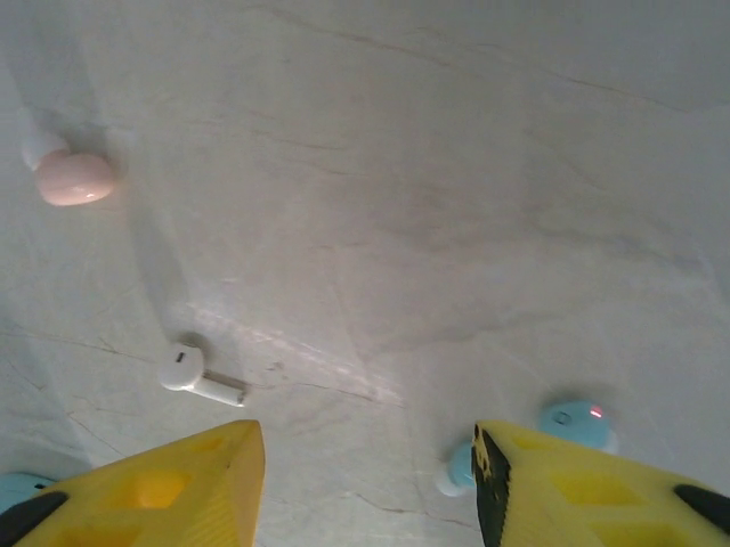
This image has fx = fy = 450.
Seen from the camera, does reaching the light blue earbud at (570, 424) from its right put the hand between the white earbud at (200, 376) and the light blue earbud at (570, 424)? no
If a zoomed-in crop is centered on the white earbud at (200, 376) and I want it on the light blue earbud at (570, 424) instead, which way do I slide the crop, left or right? right
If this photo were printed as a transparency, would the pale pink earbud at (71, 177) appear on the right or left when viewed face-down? right
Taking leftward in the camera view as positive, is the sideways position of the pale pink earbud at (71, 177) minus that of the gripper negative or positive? positive
